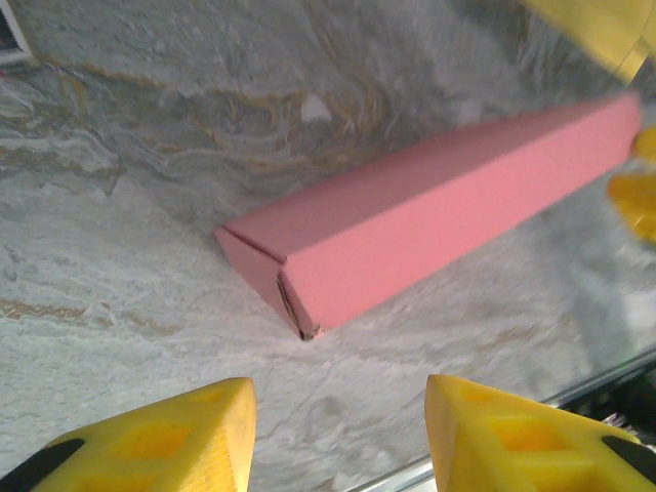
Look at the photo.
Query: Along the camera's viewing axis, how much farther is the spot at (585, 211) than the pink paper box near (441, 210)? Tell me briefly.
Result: The spot at (585, 211) is farther by 240mm.
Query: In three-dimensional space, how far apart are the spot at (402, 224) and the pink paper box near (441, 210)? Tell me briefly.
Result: Looks like 18mm.
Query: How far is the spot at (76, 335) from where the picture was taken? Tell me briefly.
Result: Roughly 225mm from the viewpoint.
